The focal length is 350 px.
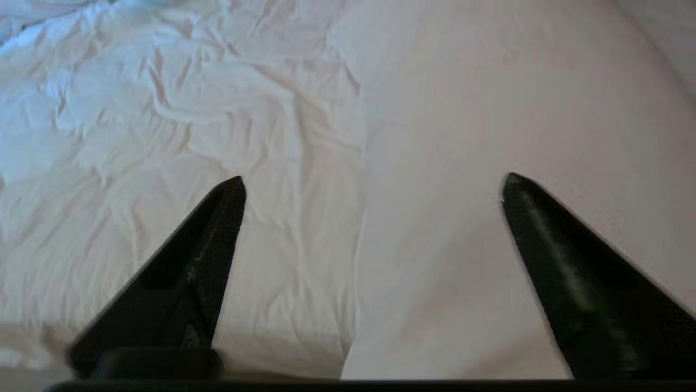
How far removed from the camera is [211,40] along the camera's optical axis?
89.0cm

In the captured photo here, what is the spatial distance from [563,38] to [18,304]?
913 mm

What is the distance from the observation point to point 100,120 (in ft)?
2.717

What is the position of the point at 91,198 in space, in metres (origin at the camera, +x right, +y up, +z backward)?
(-0.508, -0.004, -0.683)

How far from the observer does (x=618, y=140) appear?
0.310 metres

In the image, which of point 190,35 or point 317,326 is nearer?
point 317,326

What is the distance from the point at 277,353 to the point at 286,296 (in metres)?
0.088

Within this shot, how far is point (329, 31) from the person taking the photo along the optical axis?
30.40 inches

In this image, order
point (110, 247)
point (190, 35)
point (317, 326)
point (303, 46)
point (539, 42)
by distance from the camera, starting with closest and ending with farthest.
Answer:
point (539, 42)
point (317, 326)
point (110, 247)
point (303, 46)
point (190, 35)

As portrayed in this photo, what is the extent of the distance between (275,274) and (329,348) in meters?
0.128

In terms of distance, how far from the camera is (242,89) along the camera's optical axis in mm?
746

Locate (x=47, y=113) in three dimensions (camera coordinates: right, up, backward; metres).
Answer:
(-0.787, 0.217, -0.902)

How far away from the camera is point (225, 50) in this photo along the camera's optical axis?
0.850 m

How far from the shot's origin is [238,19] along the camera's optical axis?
0.913 m

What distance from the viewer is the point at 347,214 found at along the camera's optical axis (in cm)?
52.4

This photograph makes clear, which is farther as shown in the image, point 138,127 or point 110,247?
point 138,127

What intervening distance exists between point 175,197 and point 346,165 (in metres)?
0.319

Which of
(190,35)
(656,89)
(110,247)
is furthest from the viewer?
(190,35)

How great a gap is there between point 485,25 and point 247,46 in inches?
23.97

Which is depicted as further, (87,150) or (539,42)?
(87,150)

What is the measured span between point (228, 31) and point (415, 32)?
612 millimetres

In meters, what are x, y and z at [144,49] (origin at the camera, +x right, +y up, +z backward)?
(-0.563, 0.406, -0.954)

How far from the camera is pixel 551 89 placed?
0.355m
